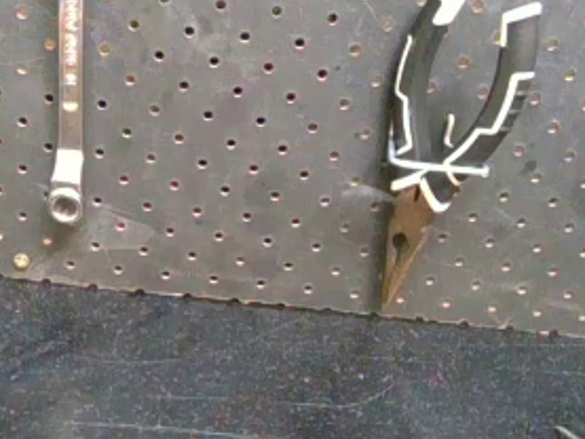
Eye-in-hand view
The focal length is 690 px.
Operator: Roughly how much farther back than the wrench at (x=70, y=30) is the surface at (x=265, y=182)?
Options: 2.1 inches | 4.0 inches
Robot: 2.1 inches
Operator: For the surface at (x=349, y=307) and the surface at (x=381, y=427), which is farther from the camera?
Options: the surface at (x=381, y=427) | the surface at (x=349, y=307)
Robot: the surface at (x=349, y=307)
Operator: Is the surface at (x=524, y=205) less than 6 inches from the camera?
Options: No | Yes
Robot: No
Operator: Distance of the surface at (x=64, y=1) from the lens?
Options: 5.8 inches | 11.6 inches
Robot: 11.6 inches
Operator: distance from camera to the surface at (x=96, y=264)?
Options: 39.4 inches | 14.4 inches | 23.8 inches | 65.2 inches
Robot: 14.4 inches
Operator: Depth of the surface at (x=374, y=203) from the viewer?
Options: 27.0 inches | 50.9 inches | 14.4 inches | 95.7 inches
Robot: 14.4 inches
Operator: The wrench at (x=70, y=30) and the surface at (x=64, y=1): distance, in inches?
Robot: 0.5 inches
